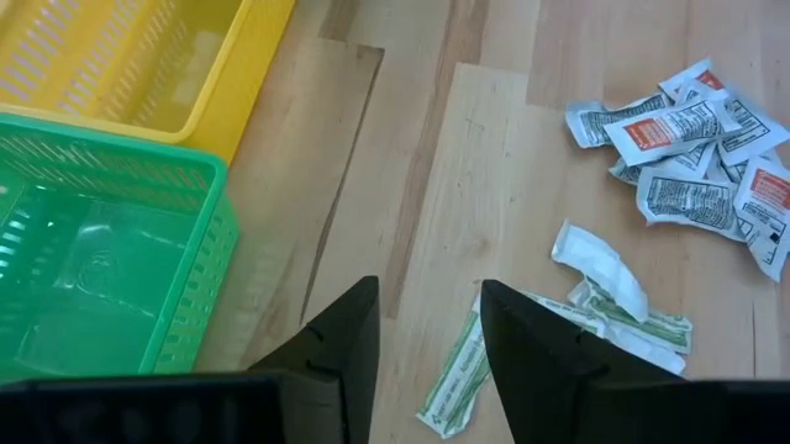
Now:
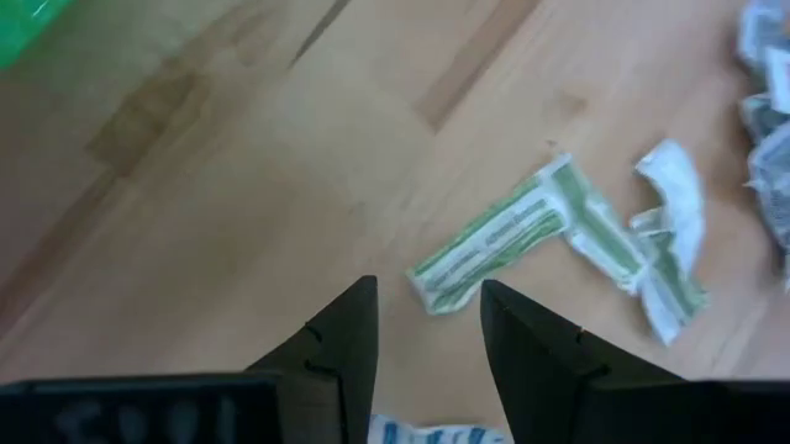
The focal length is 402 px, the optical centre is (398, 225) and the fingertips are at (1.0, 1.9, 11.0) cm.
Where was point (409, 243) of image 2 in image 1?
[410, 394]
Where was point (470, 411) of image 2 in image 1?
out of view
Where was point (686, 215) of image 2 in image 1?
[611, 273]
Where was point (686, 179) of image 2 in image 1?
[595, 247]
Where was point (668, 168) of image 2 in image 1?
[576, 247]
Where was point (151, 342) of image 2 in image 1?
out of view
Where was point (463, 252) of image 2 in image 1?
[449, 384]
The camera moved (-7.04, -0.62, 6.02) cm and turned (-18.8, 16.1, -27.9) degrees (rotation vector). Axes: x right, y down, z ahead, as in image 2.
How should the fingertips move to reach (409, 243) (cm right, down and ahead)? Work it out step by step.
Match in image 1: (410, 394)
Lens distortion: small
With the camera's turn undone = (410, 394) rotated by (18.8, -16.1, 27.9) degrees = (253, 222)
Disparity in x = 253 - 409 = -156 px
Pixels from centre = 253 - 398 = -145 px
Depth = (focal length × move right - pixels from centre × move ahead) / disparity = (402 × (-7.04) - (-145) × 6.02) / (-156) = (-2830.08 - (-872.9)) / (-156) = -1957.18 / (-156) = 12.5 cm
Right of the camera = (x - centre x) × depth / focal length = (409 - 398) × 12.5 / 402 = 0.3 cm
Down from the camera = (y - centre y) × depth / focal length = (243 - 225) × 12.5 / 402 = 0.6 cm
From the fingertips = (right, down, depth) - fingertips = (0.3, 0.6, 12.5) - (1.0, 1.9, 11.0) = (-0.7, -1.3, 1.5) cm
If I closed now, would that point be between the fingertips? no
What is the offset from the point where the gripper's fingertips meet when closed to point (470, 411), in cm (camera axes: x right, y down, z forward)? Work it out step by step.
Match in image 1: out of view, so can't triangulate
Estimated depth ≈ 13.5 cm
Right of the camera = (x - centre x) × depth / focal length = (470 - 398) × 13.5 / 402 = 2.4 cm
Down from the camera = (y - centre y) × depth / focal length = (411 - 225) × 13.5 / 402 = 6.2 cm
From the fingertips = (right, down, depth) - fingertips = (2.4, 6.2, 13.5) - (1.0, 1.9, 11.0) = (1.4, 4.3, 2.5) cm
If I closed now, would that point be between the fingertips? no
